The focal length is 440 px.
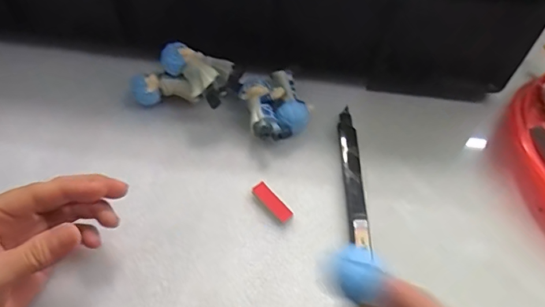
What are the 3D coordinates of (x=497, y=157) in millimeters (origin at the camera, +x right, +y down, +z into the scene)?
(192, 4, 379)

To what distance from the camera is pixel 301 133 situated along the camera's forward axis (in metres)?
0.38

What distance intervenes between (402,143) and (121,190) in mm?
233

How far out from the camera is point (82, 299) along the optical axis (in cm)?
29.8

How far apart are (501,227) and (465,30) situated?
0.527 ft

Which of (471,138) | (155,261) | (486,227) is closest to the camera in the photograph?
(155,261)

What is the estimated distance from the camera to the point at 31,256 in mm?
243

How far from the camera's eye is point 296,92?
0.39 meters

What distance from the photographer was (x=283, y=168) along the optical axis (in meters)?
0.36

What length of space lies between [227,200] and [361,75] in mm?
173

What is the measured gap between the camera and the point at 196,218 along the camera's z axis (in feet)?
1.10

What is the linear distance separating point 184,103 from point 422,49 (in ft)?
0.70

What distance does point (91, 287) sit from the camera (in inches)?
11.95

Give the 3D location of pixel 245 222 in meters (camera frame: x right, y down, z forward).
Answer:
(-0.020, 0.052, 0.337)

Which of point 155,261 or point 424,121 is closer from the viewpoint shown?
point 155,261

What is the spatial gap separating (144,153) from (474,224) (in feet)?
0.89

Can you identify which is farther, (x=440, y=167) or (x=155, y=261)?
(x=440, y=167)

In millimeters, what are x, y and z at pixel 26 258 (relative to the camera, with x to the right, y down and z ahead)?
(-134, 57, 242)

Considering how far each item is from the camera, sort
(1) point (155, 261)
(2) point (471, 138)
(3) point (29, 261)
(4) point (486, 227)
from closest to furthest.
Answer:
1. (3) point (29, 261)
2. (1) point (155, 261)
3. (4) point (486, 227)
4. (2) point (471, 138)

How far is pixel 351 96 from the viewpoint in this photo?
407 millimetres

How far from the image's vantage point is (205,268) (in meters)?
0.31

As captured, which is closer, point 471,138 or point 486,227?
point 486,227
